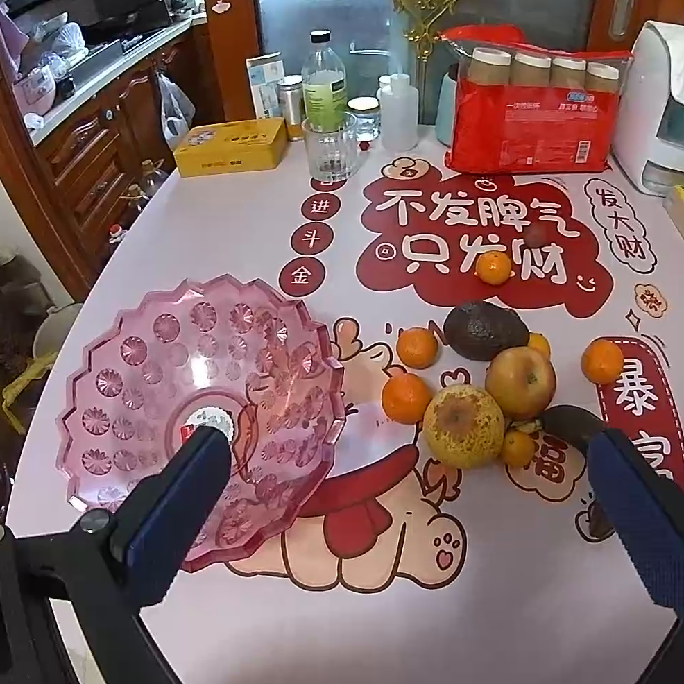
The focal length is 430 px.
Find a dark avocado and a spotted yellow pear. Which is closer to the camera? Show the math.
Dark avocado: pixel (484, 330), depth ~ 40.1 cm
Spotted yellow pear: pixel (463, 426), depth ~ 33.0 cm
Compare the depths: 33.0 < 40.1
Answer: spotted yellow pear
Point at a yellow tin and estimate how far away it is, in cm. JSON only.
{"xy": [229, 145], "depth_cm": 62.4}
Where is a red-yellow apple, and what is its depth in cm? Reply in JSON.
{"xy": [520, 382], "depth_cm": 36.1}
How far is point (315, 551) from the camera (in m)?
0.310
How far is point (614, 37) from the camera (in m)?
0.599
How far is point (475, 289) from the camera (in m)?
0.496
